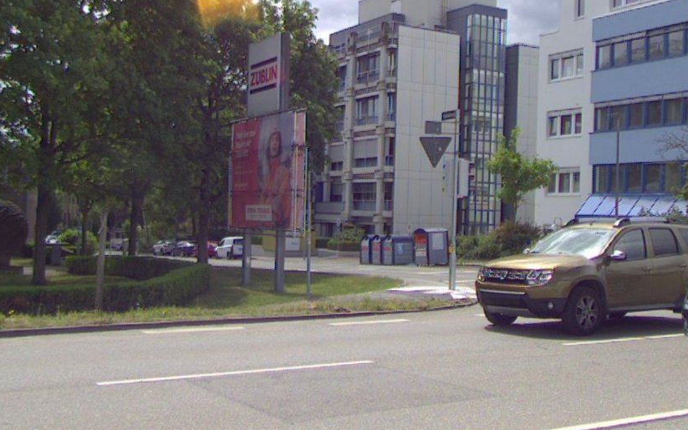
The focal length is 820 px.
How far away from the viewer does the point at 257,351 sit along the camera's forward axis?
29.8ft

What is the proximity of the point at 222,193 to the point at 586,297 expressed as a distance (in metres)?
17.1

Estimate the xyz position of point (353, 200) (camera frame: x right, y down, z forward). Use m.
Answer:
(0.69, -1.21, 72.54)

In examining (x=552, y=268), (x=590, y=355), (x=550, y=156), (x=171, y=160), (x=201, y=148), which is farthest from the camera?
(x=550, y=156)

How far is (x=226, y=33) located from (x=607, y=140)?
29.1 m

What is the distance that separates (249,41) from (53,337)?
15.2 m

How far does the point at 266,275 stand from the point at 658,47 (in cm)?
3231

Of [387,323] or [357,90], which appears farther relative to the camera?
[357,90]

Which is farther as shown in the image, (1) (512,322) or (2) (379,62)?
(2) (379,62)

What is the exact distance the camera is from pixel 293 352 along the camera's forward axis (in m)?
9.14

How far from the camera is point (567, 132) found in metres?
54.2

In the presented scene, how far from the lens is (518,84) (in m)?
74.7

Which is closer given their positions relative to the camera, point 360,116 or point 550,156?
point 550,156

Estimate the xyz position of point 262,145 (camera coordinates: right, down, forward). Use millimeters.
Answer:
(-2273, -1814, 22509)

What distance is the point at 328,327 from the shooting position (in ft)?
38.1

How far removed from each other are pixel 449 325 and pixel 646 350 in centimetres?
290

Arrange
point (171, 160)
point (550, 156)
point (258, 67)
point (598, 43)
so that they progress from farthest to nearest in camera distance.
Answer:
1. point (550, 156)
2. point (598, 43)
3. point (171, 160)
4. point (258, 67)

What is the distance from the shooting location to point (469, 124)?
250ft

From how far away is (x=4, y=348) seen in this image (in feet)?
29.4

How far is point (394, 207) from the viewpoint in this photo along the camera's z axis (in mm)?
67826

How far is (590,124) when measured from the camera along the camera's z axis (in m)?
51.6

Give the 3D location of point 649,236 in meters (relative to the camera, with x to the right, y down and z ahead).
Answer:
(4.79, 0.32, 13.31)

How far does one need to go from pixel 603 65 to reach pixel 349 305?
40.9 m
